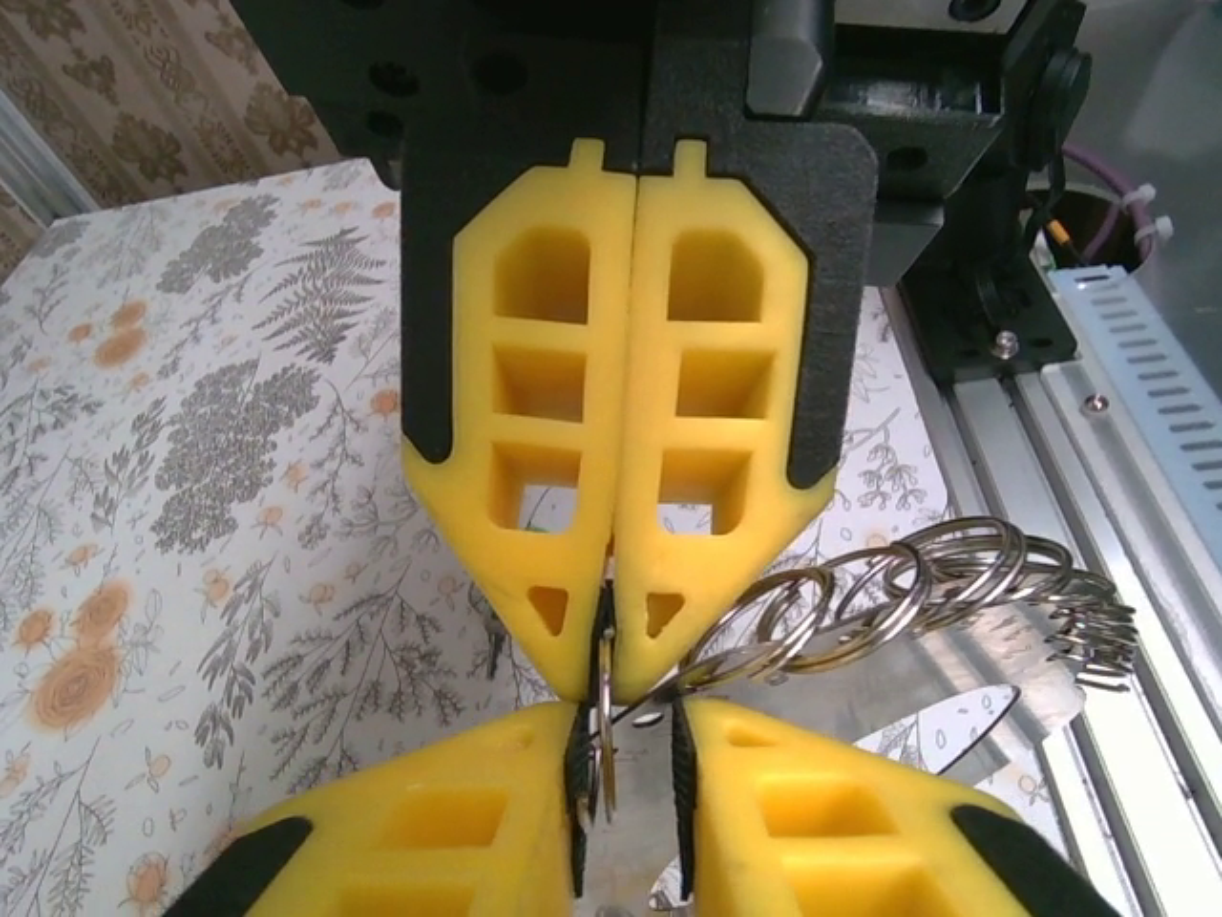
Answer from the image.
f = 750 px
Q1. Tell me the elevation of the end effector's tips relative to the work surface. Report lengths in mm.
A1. Roughly 207 mm.

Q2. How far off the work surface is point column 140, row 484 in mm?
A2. Roughly 0 mm.

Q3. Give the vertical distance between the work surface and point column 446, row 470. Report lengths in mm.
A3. Roughly 238 mm.

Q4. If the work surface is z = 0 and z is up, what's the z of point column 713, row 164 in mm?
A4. Roughly 256 mm.

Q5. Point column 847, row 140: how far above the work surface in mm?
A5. Roughly 255 mm.

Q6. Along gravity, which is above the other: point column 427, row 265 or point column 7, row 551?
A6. Point column 427, row 265.

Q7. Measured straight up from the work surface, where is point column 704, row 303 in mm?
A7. Roughly 239 mm.

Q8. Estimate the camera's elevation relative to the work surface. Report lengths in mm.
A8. Roughly 301 mm.

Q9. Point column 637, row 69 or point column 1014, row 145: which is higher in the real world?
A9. Point column 637, row 69.

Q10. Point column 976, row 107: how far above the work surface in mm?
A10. Roughly 241 mm.

